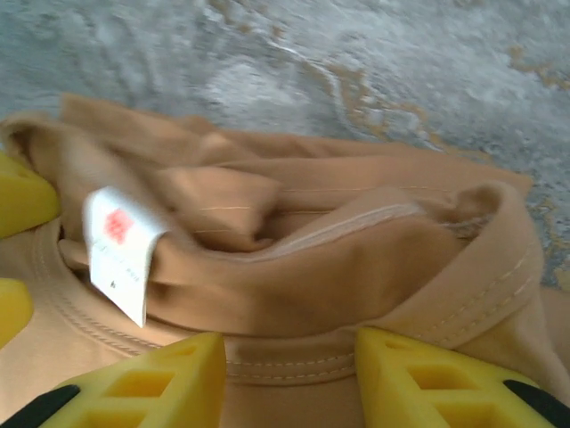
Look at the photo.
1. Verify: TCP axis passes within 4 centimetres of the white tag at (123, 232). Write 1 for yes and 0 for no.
0
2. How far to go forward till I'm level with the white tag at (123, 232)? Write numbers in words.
One centimetre.
